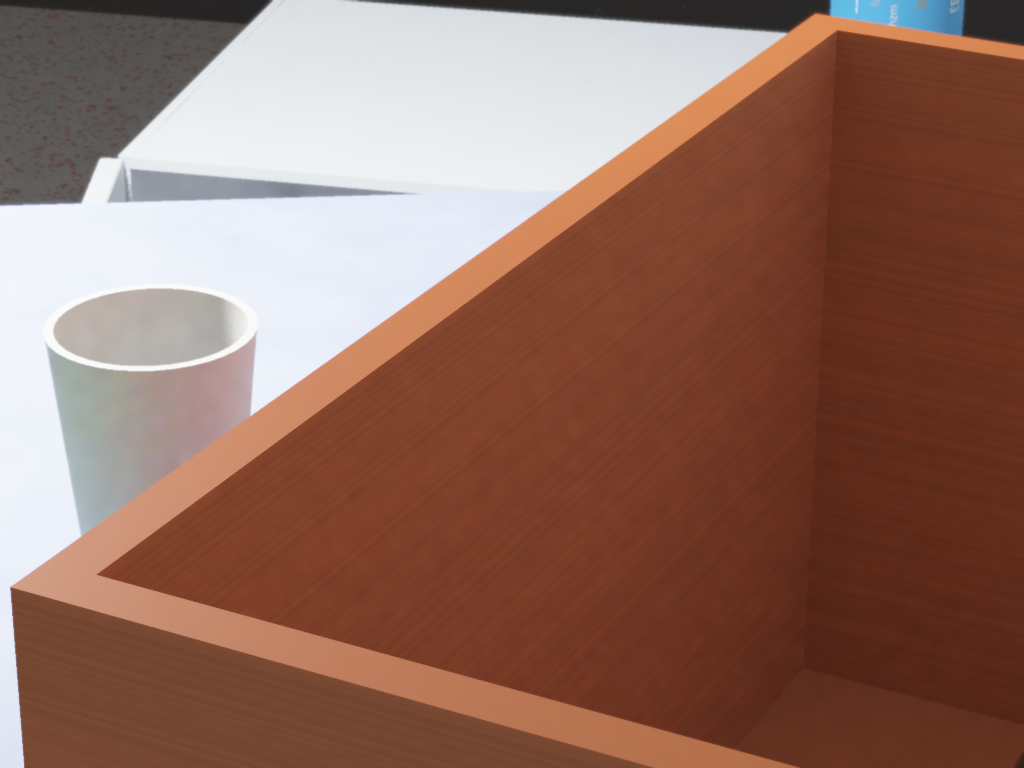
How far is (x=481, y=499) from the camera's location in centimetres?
70.2

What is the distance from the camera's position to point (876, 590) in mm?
924

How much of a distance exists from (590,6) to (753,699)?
3312mm

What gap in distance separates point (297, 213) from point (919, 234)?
0.50 metres

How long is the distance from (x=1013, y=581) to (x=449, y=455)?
28.0 cm

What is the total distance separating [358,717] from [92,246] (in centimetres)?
78.6

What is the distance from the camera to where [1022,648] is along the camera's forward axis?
2.976 feet

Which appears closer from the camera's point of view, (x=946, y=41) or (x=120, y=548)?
(x=120, y=548)

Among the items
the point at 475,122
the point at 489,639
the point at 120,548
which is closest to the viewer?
the point at 120,548

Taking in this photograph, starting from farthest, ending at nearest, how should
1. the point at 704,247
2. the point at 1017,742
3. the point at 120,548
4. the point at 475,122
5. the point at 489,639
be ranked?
1. the point at 475,122
2. the point at 1017,742
3. the point at 704,247
4. the point at 489,639
5. the point at 120,548

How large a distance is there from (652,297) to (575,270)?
5.3cm

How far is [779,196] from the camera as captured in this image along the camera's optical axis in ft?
2.76

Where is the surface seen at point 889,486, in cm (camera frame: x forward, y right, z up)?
(90.8, 11.8, -3.2)

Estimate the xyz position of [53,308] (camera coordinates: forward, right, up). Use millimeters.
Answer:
(1220, -192, 32)

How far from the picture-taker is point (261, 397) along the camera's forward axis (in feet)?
3.74

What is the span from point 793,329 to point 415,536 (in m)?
0.23

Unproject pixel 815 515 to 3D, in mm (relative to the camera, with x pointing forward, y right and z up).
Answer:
(924, 96, -42)

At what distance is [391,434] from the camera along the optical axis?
0.65 m

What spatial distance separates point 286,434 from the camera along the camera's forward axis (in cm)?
61.0

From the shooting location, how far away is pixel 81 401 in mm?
932

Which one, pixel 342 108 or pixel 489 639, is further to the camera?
pixel 342 108

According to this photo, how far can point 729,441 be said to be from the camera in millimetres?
846
